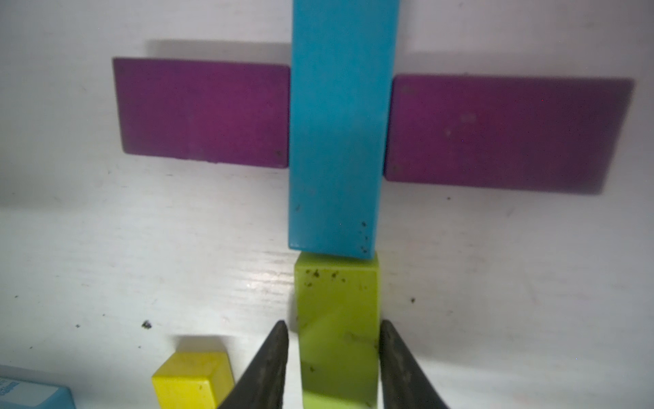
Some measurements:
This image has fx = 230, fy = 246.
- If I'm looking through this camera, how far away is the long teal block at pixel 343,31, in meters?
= 0.060
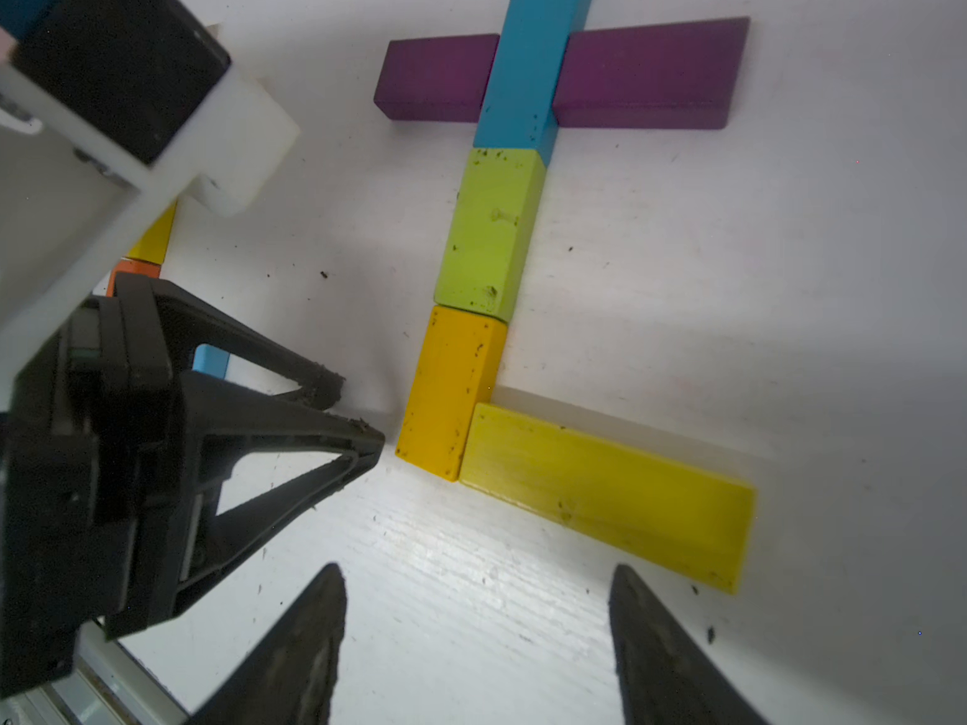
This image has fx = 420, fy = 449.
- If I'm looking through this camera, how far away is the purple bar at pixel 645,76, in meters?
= 0.144
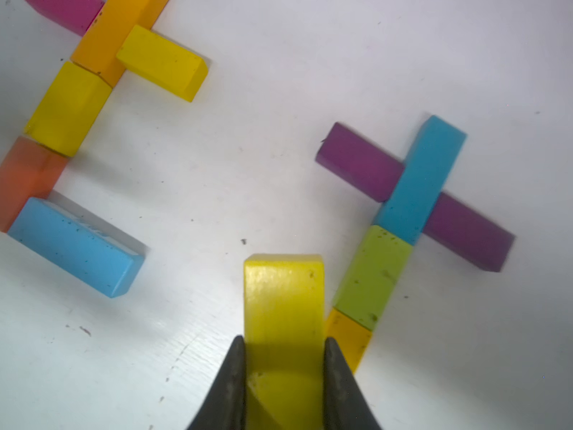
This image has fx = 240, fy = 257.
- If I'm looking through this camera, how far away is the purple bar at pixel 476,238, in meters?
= 0.170
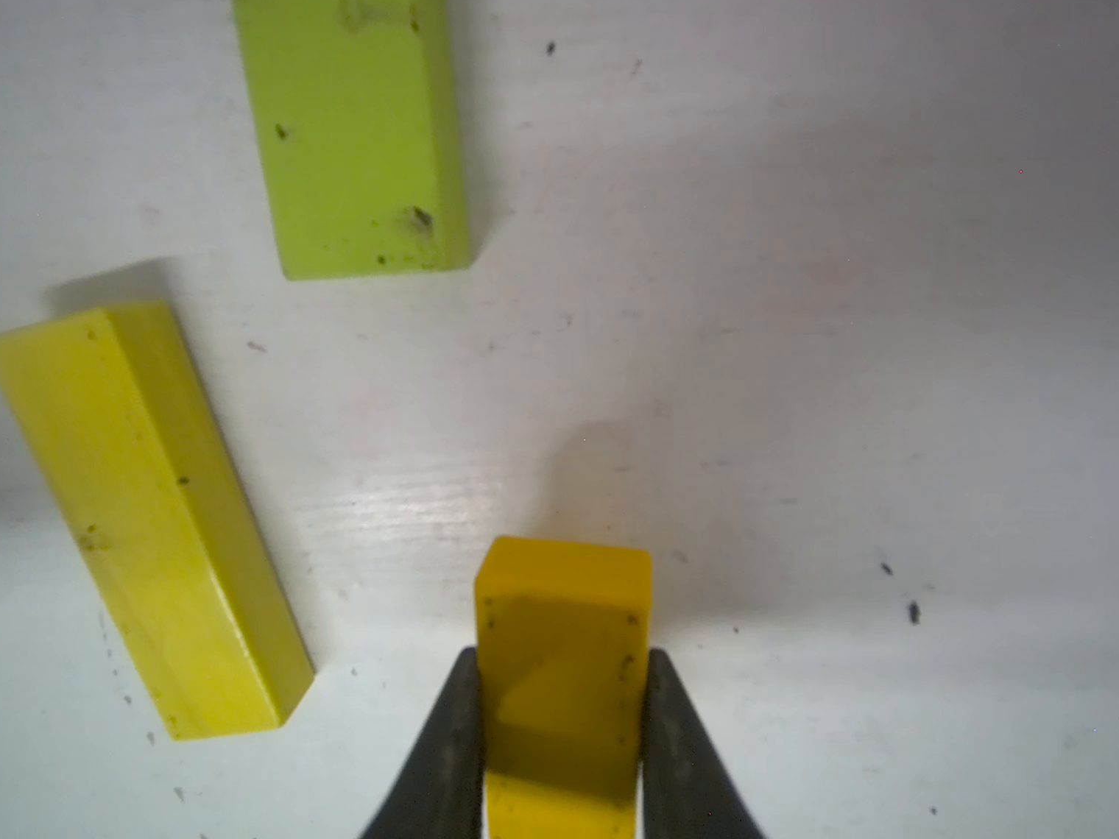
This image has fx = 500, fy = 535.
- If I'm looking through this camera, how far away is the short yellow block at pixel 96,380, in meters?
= 0.092
